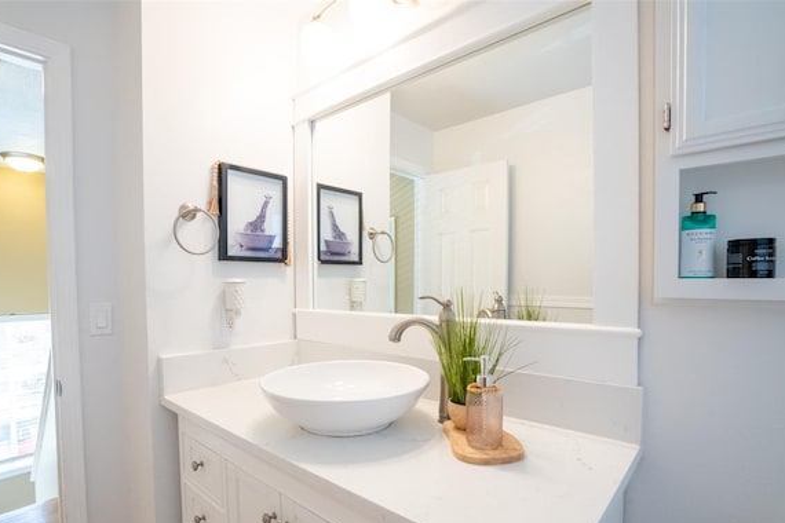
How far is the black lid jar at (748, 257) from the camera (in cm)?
73.0
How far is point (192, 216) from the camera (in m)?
1.348
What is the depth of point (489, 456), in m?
0.810
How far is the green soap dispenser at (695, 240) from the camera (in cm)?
78.8
